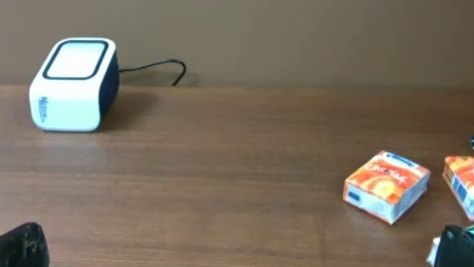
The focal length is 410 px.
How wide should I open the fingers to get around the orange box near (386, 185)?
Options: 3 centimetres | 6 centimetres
6 centimetres
